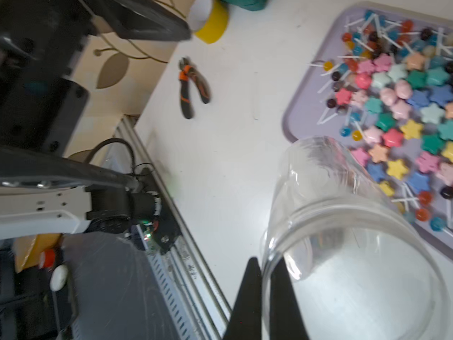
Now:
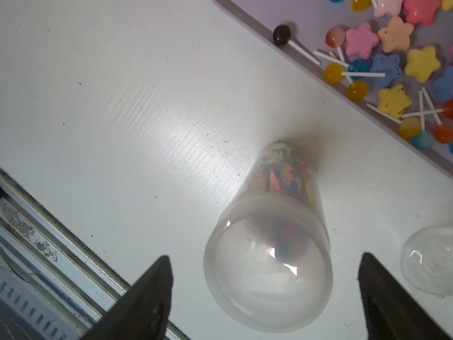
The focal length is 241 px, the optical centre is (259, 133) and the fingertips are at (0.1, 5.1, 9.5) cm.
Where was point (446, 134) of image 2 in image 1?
[422, 215]
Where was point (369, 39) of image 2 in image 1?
[362, 156]
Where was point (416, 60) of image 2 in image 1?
[391, 167]
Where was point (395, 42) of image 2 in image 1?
[378, 157]
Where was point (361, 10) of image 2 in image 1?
[358, 140]
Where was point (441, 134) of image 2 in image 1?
[419, 214]
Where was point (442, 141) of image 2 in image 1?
[420, 219]
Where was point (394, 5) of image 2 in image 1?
[375, 137]
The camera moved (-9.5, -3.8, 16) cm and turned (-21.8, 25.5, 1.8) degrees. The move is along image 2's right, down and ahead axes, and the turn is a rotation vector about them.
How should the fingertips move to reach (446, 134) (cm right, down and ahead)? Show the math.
Same point in image 1: (422, 215)
Lens distortion: small
Corrected for the turn = (422, 215) rotated by (21.8, -25.5, -1.8) degrees = (292, 111)
Disparity in x = 292 - 446 = -154 px
Pixels from centre = 292 - 259 = 33 px
Depth = (focal length * move right - pixels from centre * move ahead) / disparity = (241 * (-9.5) - 33 * 16) / (-154) = (-2289.5 - 528) / (-154) = -2817.5 / (-154) = 18.3 cm
Right of the camera = (x - centre x) * depth / focal length = (446 - 259) * 18.3 / 241 = 14.2 cm
Down from the camera = (y - centre y) * depth / focal length = (134 - 133) * 18.3 / 241 = 0.1 cm
From the fingertips = (right, down, depth) - fingertips = (14.2, 0.1, 18.3) - (0.1, 5.1, 9.5) = (14.1, -5.0, 8.8) cm
Would the fingertips close on that exact spot? no
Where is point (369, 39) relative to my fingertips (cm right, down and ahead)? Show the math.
Same point in image 1: (362, 156)
Lens distortion: small
Corrected for the turn = (362, 156) rotated by (21.8, -25.5, -1.8) degrees = (249, 61)
Disparity in x = 249 - 369 = -120 px
Pixels from centre = 249 - 259 = -10 px
Depth = (focal length * move right - pixels from centre * move ahead) / disparity = (241 * (-9.5) - (-10) * 16) / (-120) = (-2289.5 - (-160)) / (-120) = -2129.5 / (-120) = 17.7 cm
Right of the camera ≈ 8.1 cm
Down from the camera ≈ -6.4 cm
From the fingertips = (right, down, depth) - fingertips = (8.1, -6.4, 17.7) - (0.1, 5.1, 9.5) = (8.0, -11.5, 8.2) cm
Would the fingertips close on that exact spot? no
